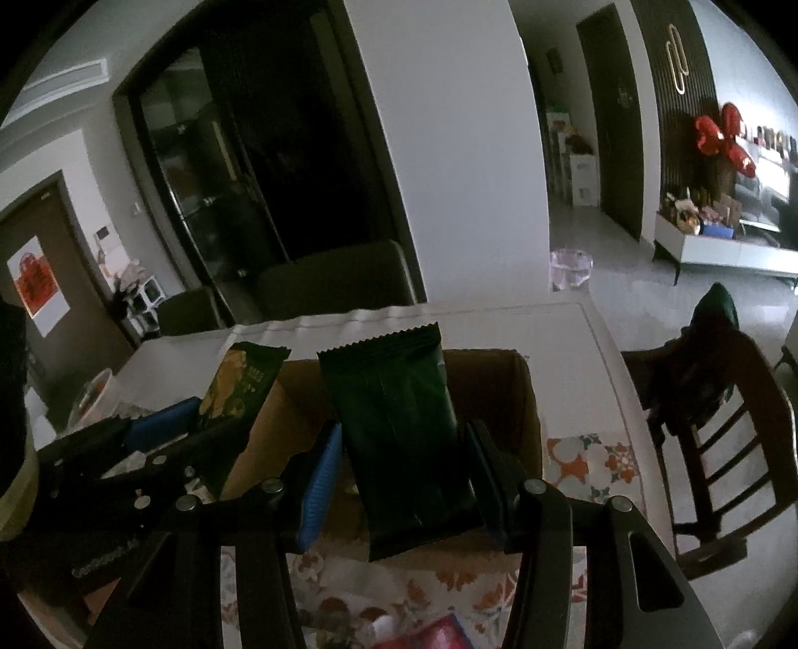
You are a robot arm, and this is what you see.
Quick one: is the plain dark green packet at <386, 384> farther from the lens than the cardboard box at <489, 382>, or closer? -> Closer
Check this for me: is the plain dark green packet at <386, 384> wider than 3 cm? Write 1 for yes and 0 for no. -> 1
